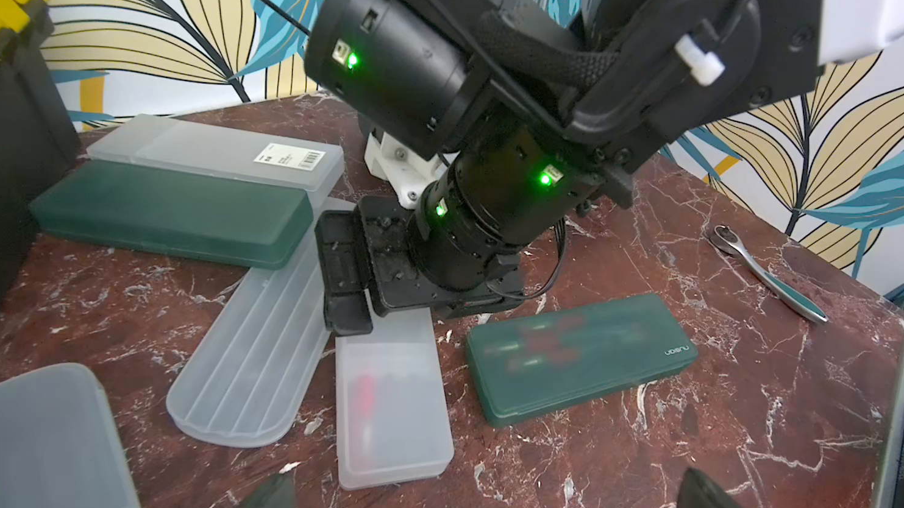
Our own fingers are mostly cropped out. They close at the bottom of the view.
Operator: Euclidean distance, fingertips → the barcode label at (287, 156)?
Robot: 0.381 m
